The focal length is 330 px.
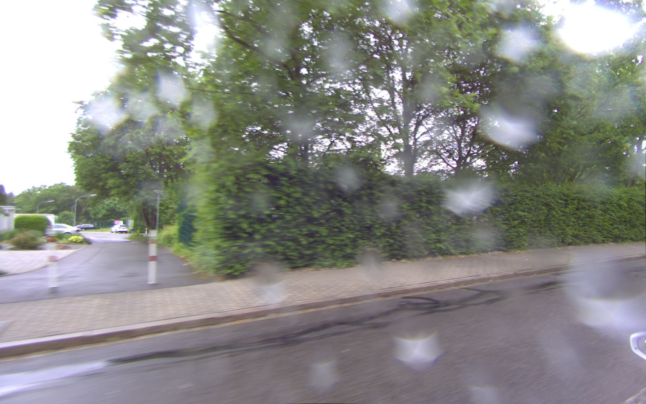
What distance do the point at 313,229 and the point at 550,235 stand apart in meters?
10.1

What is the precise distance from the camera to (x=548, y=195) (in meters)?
12.8

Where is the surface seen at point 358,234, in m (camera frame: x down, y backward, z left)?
(0.73, -8.37, -0.84)

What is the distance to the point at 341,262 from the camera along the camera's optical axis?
315 inches

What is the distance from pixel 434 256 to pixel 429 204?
4.81 ft

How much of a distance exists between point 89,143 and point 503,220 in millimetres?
26067

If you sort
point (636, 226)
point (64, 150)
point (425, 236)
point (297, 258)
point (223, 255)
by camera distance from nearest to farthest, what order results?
point (223, 255) < point (297, 258) < point (425, 236) < point (636, 226) < point (64, 150)

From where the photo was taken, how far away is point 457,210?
32.9 ft

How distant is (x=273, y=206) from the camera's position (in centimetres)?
727

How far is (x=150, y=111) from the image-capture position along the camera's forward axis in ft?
26.8

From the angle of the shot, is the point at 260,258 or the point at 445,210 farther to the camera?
the point at 445,210

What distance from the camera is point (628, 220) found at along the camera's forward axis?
52.8 feet

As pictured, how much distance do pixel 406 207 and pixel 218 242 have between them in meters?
5.02

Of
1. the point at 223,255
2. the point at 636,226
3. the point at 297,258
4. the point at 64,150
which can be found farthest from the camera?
the point at 64,150

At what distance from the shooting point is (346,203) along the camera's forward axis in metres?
8.17

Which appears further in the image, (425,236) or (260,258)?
(425,236)

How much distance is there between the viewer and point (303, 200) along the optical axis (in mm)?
7731

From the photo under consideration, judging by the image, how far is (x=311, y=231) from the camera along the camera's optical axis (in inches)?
304

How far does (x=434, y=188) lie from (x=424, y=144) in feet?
21.1

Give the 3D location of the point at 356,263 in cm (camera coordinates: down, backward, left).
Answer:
(142, -826, -76)

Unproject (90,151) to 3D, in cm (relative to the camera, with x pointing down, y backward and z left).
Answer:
(-435, -2849, 2023)

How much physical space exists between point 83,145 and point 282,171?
24.5 meters

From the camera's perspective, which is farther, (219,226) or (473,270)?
(473,270)
